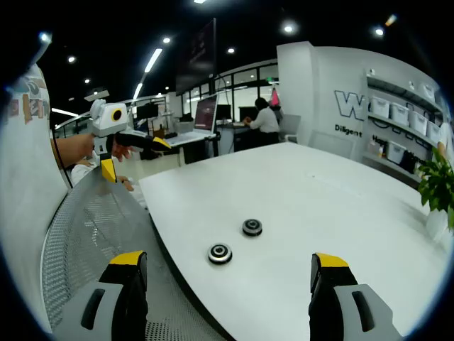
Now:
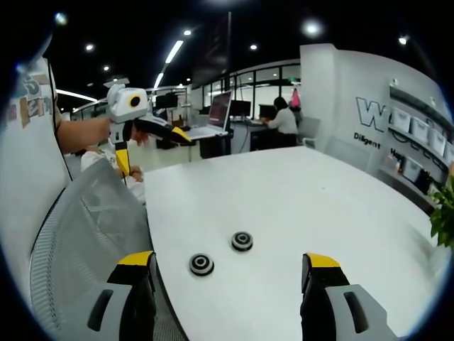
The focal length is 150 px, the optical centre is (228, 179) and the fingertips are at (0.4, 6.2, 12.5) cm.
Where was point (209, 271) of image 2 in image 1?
[228, 258]
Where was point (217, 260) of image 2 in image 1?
[233, 247]
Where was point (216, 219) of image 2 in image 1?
[221, 211]
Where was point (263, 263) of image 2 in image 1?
[275, 244]
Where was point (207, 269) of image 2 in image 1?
[226, 257]
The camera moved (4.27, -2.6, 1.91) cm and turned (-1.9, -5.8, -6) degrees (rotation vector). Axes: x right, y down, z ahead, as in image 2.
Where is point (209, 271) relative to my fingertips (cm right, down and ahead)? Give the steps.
In image 1: (228, 258)
Lens distortion: too large to triangulate
Estimated depth ≈ 22.2 cm
Right of the camera ≈ -3.3 cm
Down from the camera ≈ 15.5 cm
Offset = (right, down, depth) - fingertips = (-3.3, 15.5, 22.2) - (0.4, 6.2, 12.5) = (-3.7, 9.3, 9.7) cm
Would the fingertips close on that exact spot? no
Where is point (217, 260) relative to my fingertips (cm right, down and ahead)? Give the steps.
In image 1: (233, 247)
Lens distortion: large, but it mostly cancels out here
Corrected for the turn = (233, 247) rotated by (1.9, 5.8, 6) degrees = (241, 242)
Parallax in x = 241 - 217 = 24 px
Pixels from centre = 241 - 228 = 13 px
Depth = (focal length × move right - pixels from centre × move ahead) / parallax = (150 × 4.27 - 13 × 1.91) / 24 = (640.5 - 24.83) / 24 = 615.67 / 24 = 25.7 cm
Right of the camera ≈ -2.2 cm
Down from the camera ≈ 15.3 cm
Offset = (right, down, depth) - fingertips = (-2.2, 15.3, 25.7) - (0.4, 6.2, 12.5) = (-2.6, 9.1, 13.2) cm
Would the fingertips close on that exact spot? no
